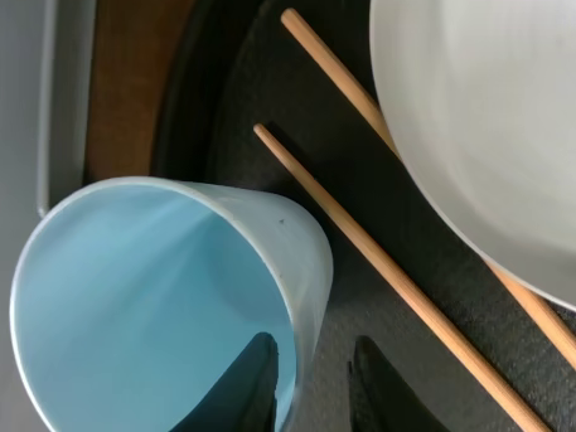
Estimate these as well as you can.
For horizontal centring in the image, the thin wooden chopstick at (x=547, y=320) has to move to the left.
The blue cup at (x=169, y=267), as compared with the thin wooden chopstick at (x=547, y=320), is found further to the left in the image.
As viewed by the camera, the plate at (x=545, y=74) sits, relative to the gripper fingers, on the right.
Vertical direction in the photo, the thin wooden chopstick at (x=547, y=320) to the plate at (x=545, y=74): up.
Vertical direction of the plate at (x=545, y=74) from the blue cup at (x=169, y=267) in the frame: up
